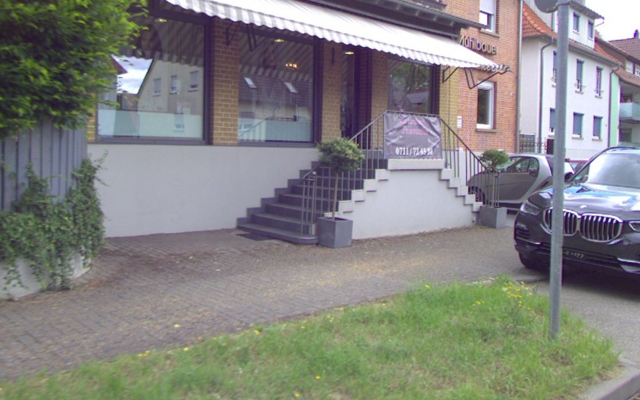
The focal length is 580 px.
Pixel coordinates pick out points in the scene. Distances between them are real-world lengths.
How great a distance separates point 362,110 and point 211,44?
4120 millimetres

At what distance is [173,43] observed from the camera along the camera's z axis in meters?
9.59

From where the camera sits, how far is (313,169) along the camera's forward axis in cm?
885

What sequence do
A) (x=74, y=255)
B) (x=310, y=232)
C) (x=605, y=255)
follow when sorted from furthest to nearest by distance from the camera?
(x=310, y=232)
(x=605, y=255)
(x=74, y=255)

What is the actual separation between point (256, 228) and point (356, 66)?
4.68 metres

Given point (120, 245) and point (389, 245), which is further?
point (389, 245)

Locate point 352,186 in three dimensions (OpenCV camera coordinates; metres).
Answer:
(0.52, -0.22, 9.70)

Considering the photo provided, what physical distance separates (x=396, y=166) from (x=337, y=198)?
62.2 inches

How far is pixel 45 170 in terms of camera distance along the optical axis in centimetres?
514

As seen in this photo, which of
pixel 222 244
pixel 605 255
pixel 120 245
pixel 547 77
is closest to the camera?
pixel 605 255

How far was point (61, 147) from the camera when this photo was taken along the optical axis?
210 inches

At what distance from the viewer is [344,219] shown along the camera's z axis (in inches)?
346

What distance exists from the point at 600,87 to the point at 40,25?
37.4 meters

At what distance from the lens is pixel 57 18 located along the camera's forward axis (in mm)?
4697

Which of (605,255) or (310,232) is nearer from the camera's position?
(605,255)

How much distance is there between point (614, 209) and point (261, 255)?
421cm

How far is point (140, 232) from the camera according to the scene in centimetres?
850

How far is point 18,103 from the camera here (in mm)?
4663

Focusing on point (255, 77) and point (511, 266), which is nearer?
point (511, 266)

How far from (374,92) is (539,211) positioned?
5.17m

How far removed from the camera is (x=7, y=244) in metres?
4.73

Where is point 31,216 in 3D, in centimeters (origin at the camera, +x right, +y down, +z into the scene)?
(-260, 15, 499)

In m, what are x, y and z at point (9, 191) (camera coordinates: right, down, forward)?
(-2.73, -0.06, 4.83)
